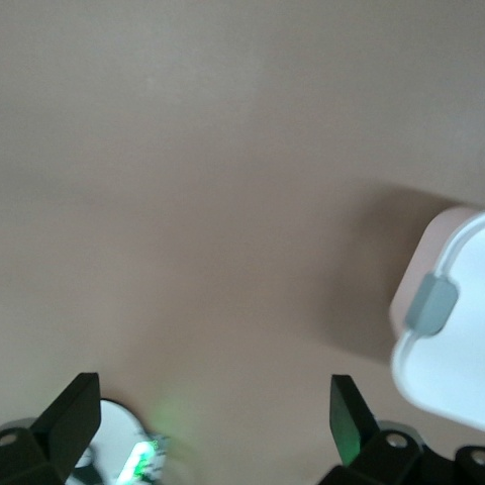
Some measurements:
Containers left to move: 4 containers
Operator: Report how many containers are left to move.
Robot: 4 containers
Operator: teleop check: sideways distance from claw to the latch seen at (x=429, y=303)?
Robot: 19.8 centimetres right
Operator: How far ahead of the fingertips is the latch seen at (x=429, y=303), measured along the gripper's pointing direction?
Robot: about 22.2 centimetres
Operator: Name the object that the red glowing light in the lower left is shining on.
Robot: The glowing light is green, not red.
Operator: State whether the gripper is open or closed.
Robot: The gripper is open, with a wide gap between its two black fingers.
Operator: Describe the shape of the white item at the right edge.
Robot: It looks like a box with rounded corners, partly cut off by the frame.
